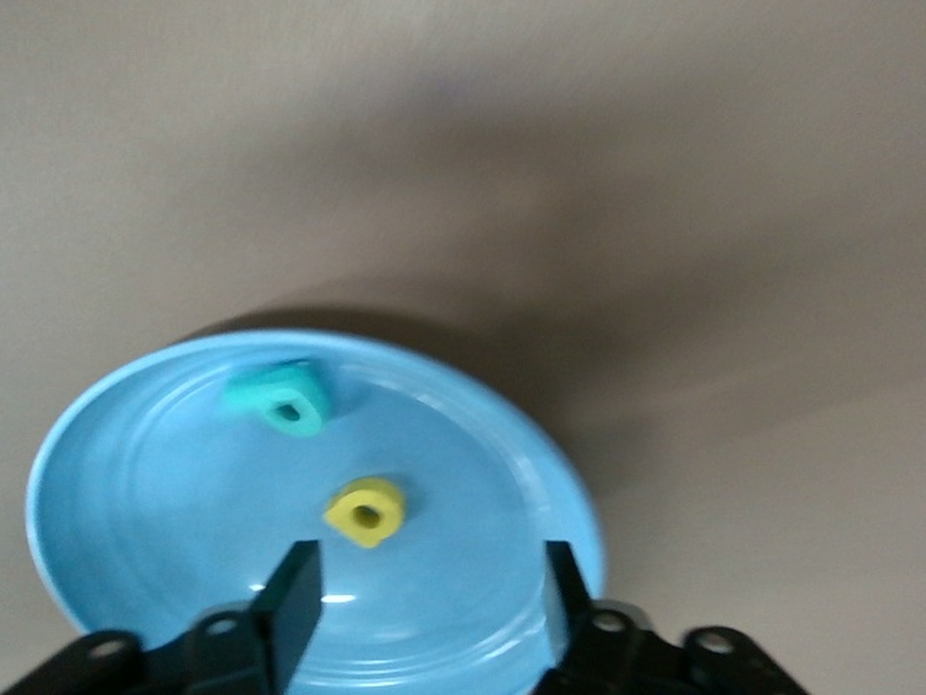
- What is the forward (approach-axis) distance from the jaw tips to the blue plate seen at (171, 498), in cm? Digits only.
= 3.7
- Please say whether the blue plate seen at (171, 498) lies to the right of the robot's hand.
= no
